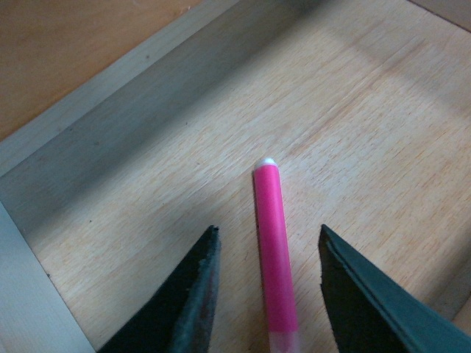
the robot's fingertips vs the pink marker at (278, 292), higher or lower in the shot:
higher
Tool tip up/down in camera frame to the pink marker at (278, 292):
down
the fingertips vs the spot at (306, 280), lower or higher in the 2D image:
higher
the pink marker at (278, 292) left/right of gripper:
right
